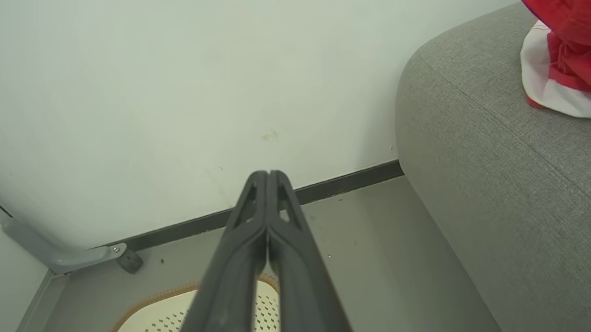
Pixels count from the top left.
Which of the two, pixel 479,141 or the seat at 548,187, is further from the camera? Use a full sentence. Of pixel 479,141 and the seat at 548,187, the one sitting further away is pixel 479,141.
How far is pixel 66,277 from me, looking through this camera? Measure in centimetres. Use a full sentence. Pixel 66,277 appears at a camera distance of 80.7 cm.
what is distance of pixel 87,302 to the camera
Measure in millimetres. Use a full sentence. In this image, the depth of pixel 87,302 is roughly 751 mm.
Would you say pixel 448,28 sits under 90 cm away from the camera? yep
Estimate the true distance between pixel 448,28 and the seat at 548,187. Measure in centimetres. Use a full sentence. As the crow flies, pixel 448,28 to the seat at 548,187 is 39.3 cm.
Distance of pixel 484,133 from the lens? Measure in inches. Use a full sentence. Seen from the camera, pixel 484,133 lies at a depth of 13.0 in.
